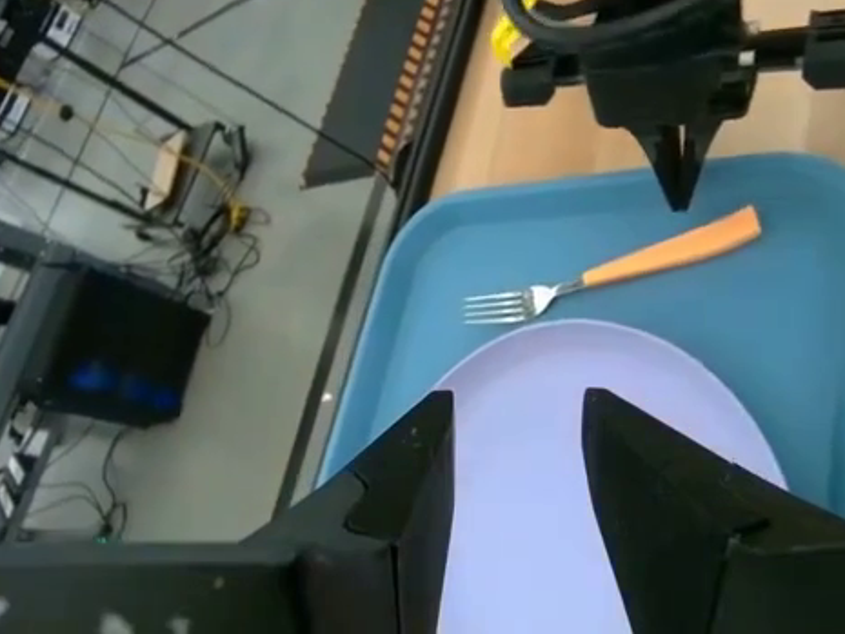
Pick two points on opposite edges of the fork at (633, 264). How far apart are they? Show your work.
True size ≈ 21.6 cm
Endpoints: (464, 319), (758, 224)
Size in the image = sqrt((758 - 464)^2 + (319 - 224)^2) = 309 px
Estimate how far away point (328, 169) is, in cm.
226.4
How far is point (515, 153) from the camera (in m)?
0.495
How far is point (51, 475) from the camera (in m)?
2.983
